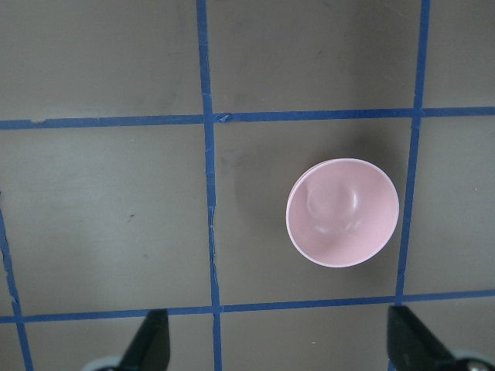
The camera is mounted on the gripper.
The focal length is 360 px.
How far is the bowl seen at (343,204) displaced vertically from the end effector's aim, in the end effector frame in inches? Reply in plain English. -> In the tool frame, the up-or-down offset from the tool line to the bowl is 0.4 inches up.
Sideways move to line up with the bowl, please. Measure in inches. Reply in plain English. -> The left-right offset of the bowl with respect to the end effector is 3.8 inches right.
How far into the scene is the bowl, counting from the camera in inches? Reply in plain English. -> The bowl lies at roughly 16.6 inches from the camera.
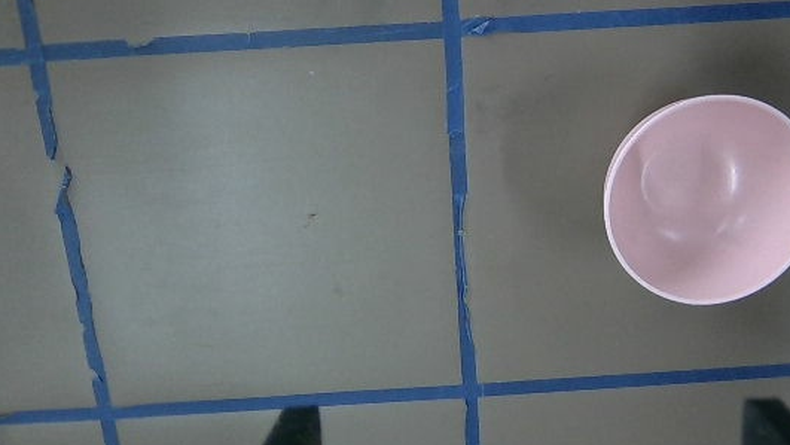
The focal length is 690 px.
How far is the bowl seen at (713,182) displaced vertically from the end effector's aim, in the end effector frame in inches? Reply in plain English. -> In the tool frame, the up-or-down offset from the tool line to the bowl is 0.9 inches up.
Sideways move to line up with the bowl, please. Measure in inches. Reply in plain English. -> The left-right offset of the bowl with respect to the end effector is 5.2 inches right.
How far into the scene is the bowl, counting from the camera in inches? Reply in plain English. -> The bowl lies at roughly 16.7 inches from the camera.
